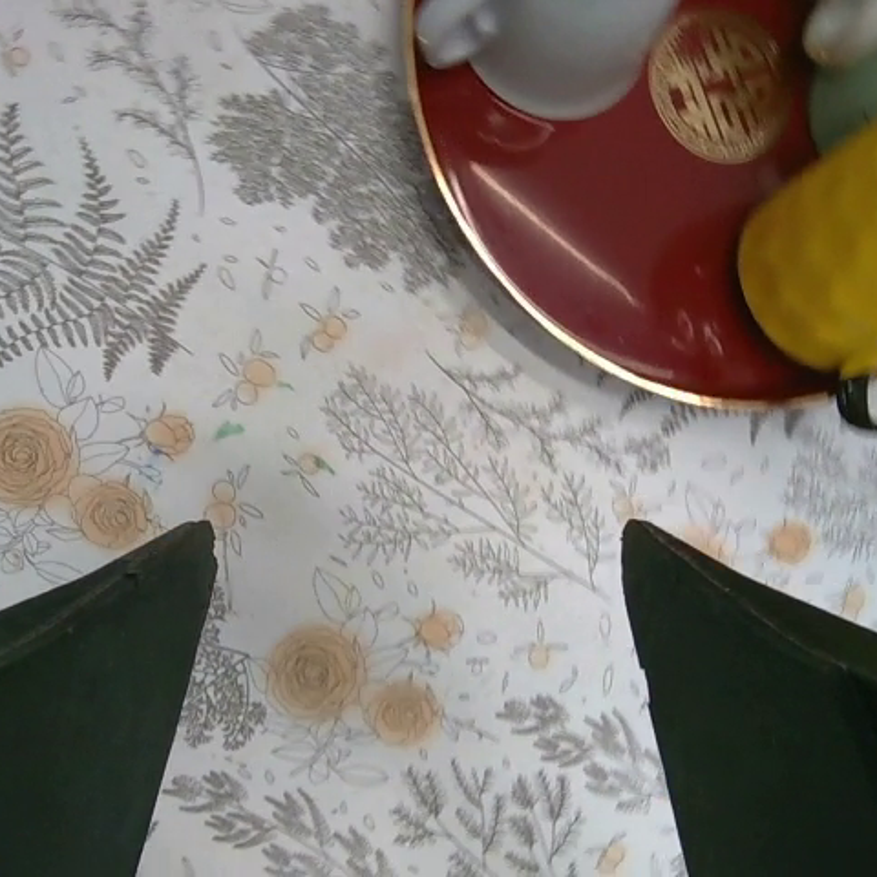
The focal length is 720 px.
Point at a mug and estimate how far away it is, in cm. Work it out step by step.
Position in the image: (561, 59)
Edges: (424, 60), (644, 60)
Size in the image = 644 - 424 = 220 px
True size ≈ 9.0 cm
Distance = focal length · true size / size in the image = 720 · 9.0 / 220 = 29.5 cm
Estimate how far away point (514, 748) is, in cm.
31.7
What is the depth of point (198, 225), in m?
0.295
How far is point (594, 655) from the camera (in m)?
0.323
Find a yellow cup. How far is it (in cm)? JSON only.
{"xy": [874, 256], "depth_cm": 25.5}
